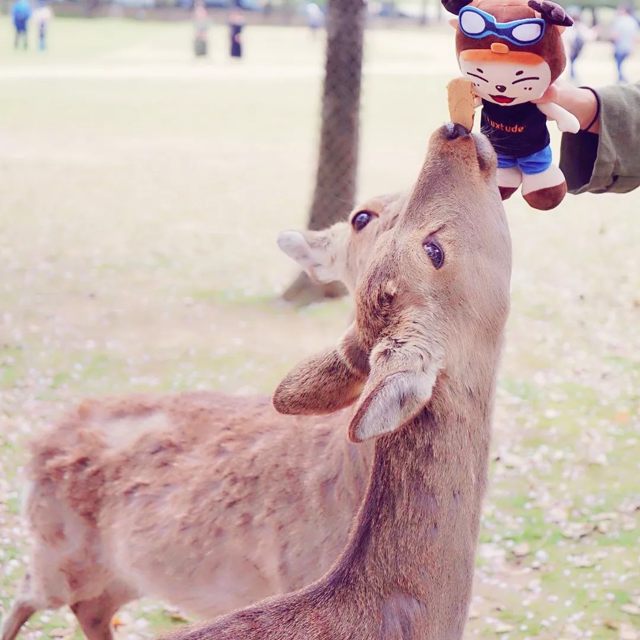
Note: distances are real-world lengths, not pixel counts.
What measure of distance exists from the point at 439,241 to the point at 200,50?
33901mm

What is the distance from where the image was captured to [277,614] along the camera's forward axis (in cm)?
202

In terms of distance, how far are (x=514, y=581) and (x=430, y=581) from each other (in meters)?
2.88

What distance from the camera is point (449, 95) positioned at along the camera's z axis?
223 centimetres

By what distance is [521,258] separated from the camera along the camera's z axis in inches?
412

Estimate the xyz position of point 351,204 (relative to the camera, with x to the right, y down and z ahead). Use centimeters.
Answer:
(29, -107, 793)

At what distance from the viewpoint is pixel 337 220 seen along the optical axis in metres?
8.22

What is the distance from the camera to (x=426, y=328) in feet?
6.71

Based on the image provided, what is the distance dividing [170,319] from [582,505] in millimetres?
4293

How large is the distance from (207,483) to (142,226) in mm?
8604

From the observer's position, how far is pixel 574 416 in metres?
6.53

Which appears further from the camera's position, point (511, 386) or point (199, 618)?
point (511, 386)

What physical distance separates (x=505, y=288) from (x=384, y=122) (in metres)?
17.6

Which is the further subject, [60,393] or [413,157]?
[413,157]

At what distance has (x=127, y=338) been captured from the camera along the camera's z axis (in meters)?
7.71

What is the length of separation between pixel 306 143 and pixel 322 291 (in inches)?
404

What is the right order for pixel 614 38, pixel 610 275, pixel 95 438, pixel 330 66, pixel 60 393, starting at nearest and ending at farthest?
1. pixel 95 438
2. pixel 60 393
3. pixel 330 66
4. pixel 610 275
5. pixel 614 38

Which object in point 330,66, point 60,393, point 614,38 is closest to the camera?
point 60,393

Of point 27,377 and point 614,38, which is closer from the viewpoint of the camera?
point 27,377

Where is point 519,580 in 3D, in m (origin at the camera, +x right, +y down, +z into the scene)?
(1.10, 1.43, 4.73)

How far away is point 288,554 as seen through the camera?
3096mm

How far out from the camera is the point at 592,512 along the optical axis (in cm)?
534

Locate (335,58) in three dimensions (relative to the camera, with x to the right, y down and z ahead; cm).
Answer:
(14, -241, 792)
